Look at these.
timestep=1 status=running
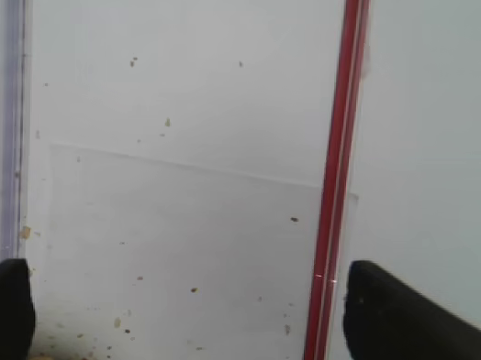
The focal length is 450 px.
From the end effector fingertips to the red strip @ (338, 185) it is 12.5 cm.
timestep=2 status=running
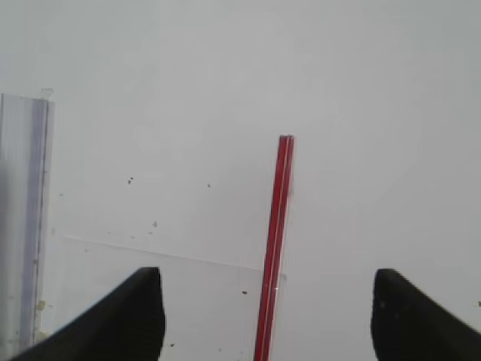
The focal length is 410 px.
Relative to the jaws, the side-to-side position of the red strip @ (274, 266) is 0.5 cm right.
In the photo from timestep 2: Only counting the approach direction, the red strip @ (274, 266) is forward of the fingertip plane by 15.0 cm.
